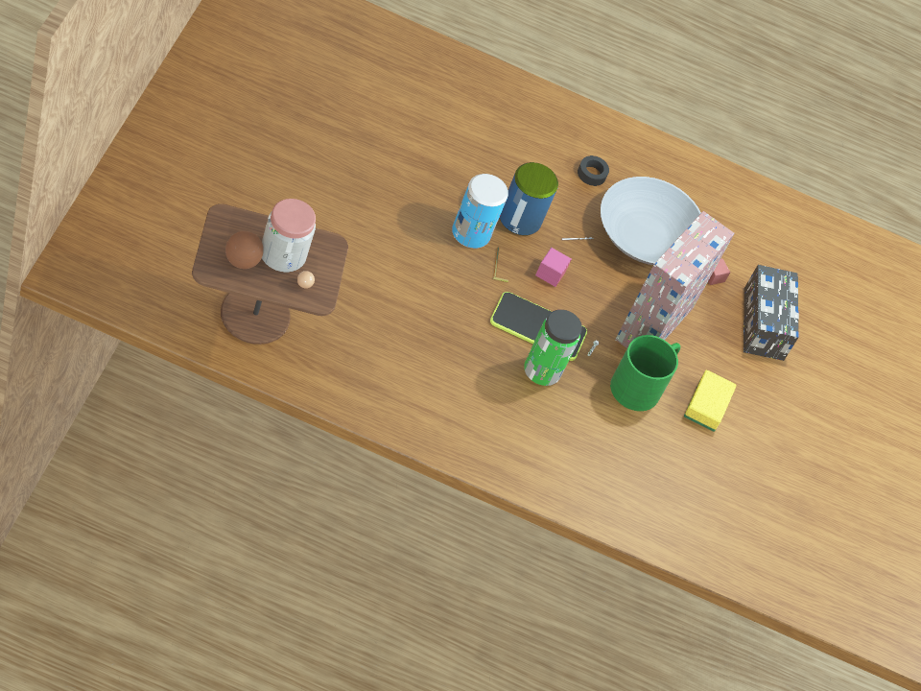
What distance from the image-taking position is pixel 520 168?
11.984ft

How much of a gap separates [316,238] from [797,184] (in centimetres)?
210.3

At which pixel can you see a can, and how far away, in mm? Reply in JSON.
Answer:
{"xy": [480, 210], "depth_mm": 3593}

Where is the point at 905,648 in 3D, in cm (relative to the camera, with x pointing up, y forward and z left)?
(-46.5, 343.6, -68.4)

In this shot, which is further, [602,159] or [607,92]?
[607,92]

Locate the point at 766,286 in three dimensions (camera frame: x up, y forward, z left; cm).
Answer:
(9.7, 368.7, -50.4)

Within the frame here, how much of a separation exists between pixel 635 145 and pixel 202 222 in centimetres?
79.8

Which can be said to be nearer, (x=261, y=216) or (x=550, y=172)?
(x=261, y=216)

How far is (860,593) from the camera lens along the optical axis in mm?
3473

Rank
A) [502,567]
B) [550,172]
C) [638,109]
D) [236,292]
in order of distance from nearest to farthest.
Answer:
1. [236,292]
2. [550,172]
3. [502,567]
4. [638,109]

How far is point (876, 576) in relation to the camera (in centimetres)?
349.9

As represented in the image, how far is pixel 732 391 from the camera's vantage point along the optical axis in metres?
3.60

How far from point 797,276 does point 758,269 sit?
0.07 m

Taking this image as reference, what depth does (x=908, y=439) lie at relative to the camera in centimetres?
366.8

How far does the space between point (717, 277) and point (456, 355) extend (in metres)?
0.49

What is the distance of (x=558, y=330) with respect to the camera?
345.2 centimetres

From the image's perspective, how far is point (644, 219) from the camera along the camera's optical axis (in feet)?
12.45

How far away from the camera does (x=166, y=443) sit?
14.579 feet
